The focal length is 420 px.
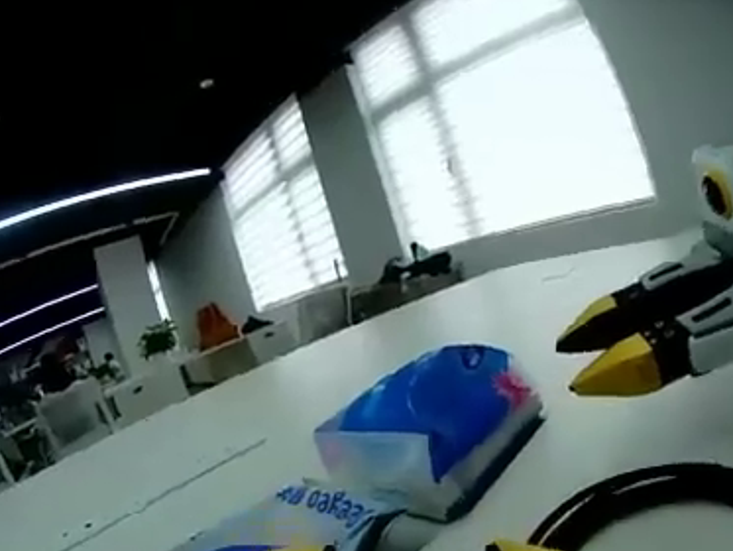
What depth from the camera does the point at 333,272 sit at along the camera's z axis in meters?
3.675

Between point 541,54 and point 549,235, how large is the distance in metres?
1.107

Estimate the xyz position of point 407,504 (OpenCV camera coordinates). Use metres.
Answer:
(0.019, 0.117, 0.190)

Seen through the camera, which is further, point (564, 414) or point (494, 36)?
point (494, 36)

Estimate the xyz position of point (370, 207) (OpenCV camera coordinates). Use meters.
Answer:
(0.023, -0.527, 3.197)

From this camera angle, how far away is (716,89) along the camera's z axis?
131.2cm

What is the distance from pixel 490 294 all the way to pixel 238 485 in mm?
917

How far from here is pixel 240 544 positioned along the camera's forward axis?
0.196 m

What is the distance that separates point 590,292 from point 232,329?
326.4 centimetres

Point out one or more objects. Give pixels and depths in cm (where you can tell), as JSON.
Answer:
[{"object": "coiled black cable", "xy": [682, 542]}, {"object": "puffy blue tissue pack", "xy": [429, 414], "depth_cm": 22.4}]

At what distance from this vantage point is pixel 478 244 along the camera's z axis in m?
2.572

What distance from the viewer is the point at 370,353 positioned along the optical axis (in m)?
0.787

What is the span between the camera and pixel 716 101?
133.0cm

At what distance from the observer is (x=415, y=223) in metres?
2.980

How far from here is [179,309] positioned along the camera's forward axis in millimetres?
5566

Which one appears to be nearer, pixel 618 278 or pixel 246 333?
pixel 618 278

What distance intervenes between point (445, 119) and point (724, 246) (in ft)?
8.759

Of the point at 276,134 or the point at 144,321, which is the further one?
the point at 144,321
